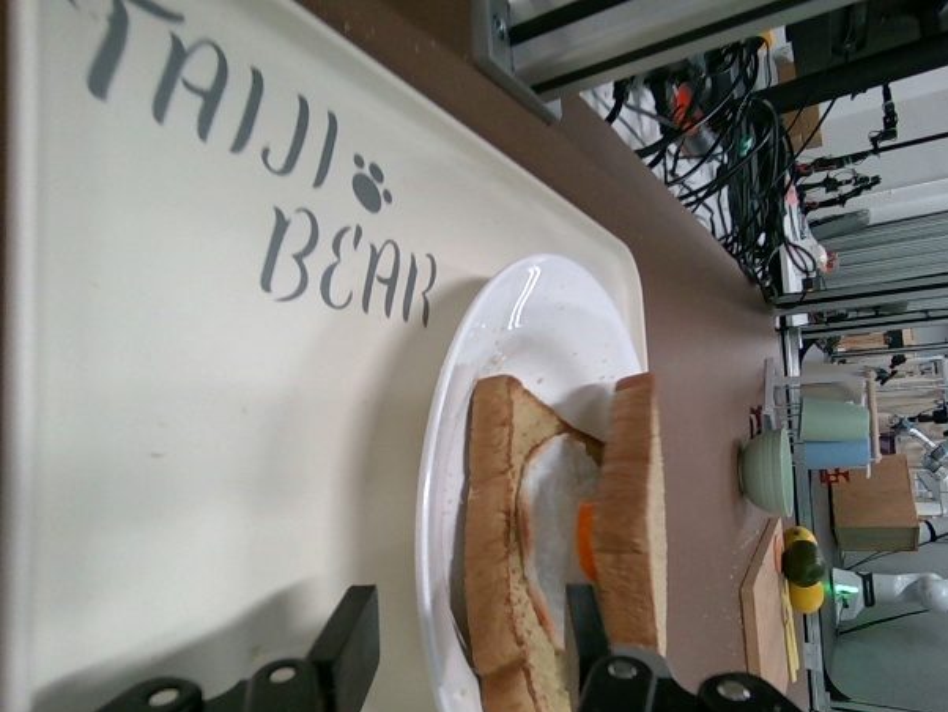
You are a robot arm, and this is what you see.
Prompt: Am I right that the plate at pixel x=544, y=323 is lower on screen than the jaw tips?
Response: no

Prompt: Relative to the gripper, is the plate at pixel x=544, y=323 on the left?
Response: no

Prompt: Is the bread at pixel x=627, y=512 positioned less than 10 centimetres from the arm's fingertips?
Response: yes

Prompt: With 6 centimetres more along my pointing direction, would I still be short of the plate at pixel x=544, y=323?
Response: yes

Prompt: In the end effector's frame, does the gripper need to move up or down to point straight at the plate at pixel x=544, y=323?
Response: up

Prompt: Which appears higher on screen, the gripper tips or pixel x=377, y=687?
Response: the gripper tips

